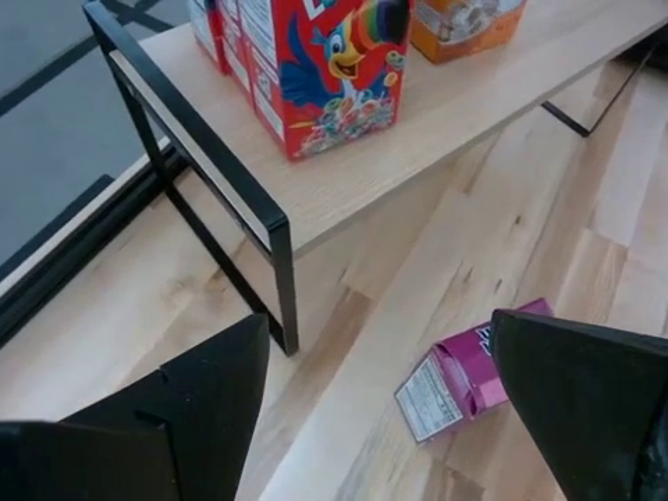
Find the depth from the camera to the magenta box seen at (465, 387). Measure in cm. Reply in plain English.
The z-distance from the camera to the magenta box seen at (465, 387) is 22.9 centimetres.
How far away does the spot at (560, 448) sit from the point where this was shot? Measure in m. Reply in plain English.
In this image, the depth of the spot at (560, 448) is roughly 0.080 metres.
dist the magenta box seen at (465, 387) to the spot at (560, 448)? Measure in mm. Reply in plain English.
Going straight from the magenta box seen at (465, 387) to the spot at (560, 448) covers 155 millimetres.
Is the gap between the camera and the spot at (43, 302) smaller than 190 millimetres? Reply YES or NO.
NO.
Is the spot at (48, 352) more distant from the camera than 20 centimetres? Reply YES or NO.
YES.
